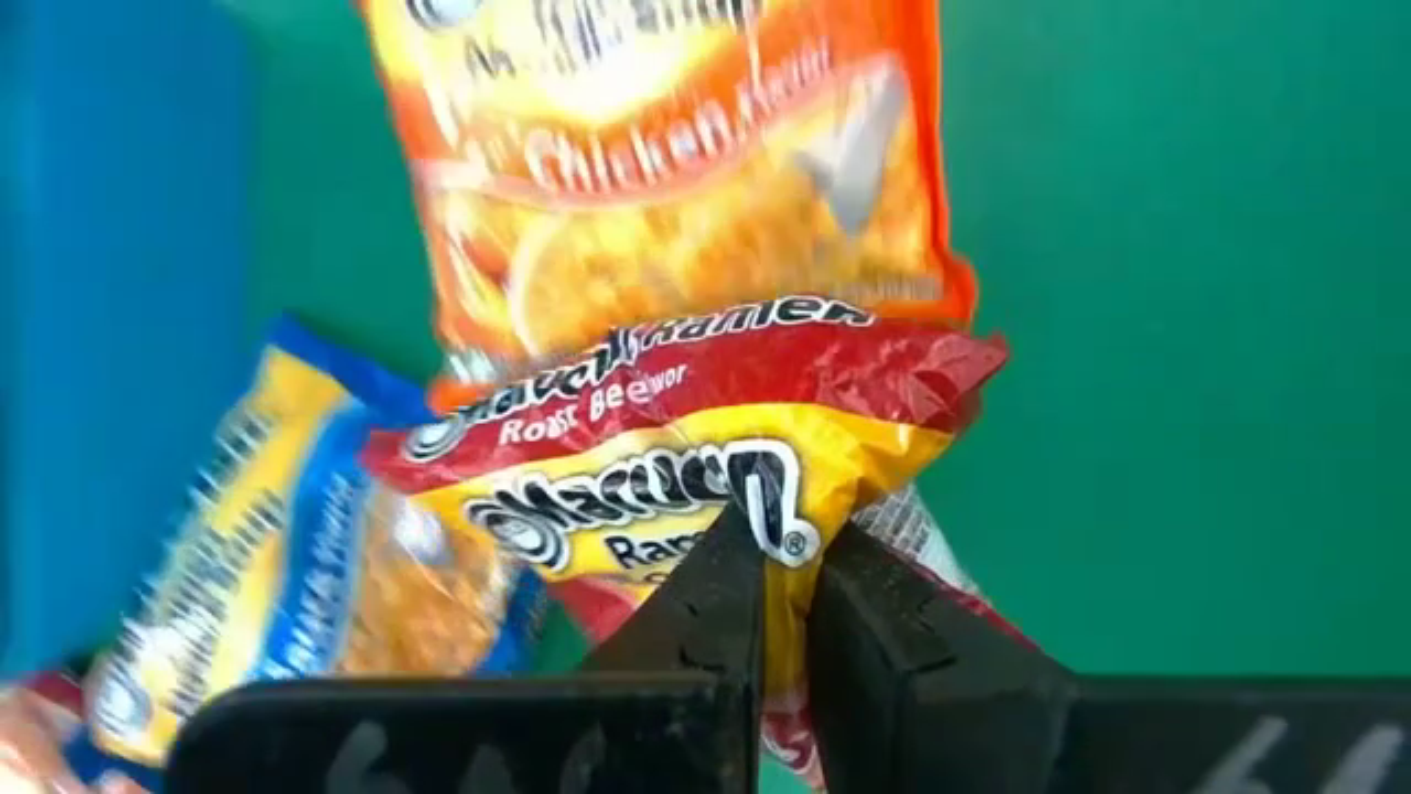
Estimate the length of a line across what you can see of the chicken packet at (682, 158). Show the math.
Real size: about 12.7 cm
Edge pixels: (417, 202), (937, 116)
Apparent size = sqrt((937 - 417)^2 + (202 - 116)^2) = 527 px
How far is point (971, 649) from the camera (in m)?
0.062
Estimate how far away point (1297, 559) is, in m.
0.189
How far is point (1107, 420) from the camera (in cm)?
19.0
